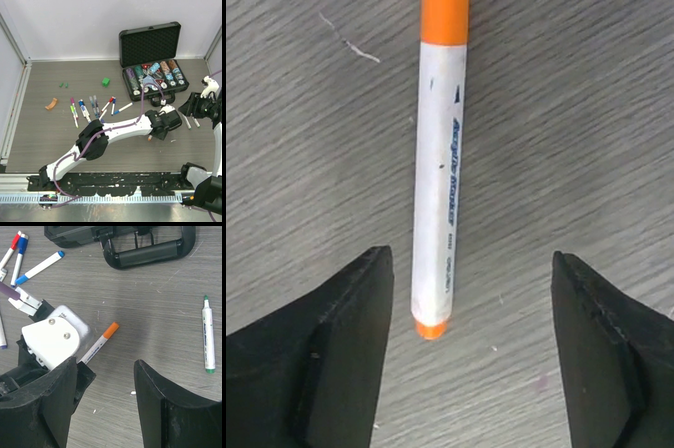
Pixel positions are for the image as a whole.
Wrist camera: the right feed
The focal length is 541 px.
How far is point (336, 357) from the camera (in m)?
0.09
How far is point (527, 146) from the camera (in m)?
0.16
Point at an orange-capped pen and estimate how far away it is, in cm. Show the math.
Position in the image: (437, 185)
Edges: (417, 128), (462, 130)
Apparent size = sqrt((462 - 417)^2 + (130 - 128)^2) = 45 px
Actual size: about 1.3 cm
Distance from the camera = focal length * actual size / apparent size = 541 * 1.3 / 45 = 15.6 cm
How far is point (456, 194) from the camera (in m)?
0.16
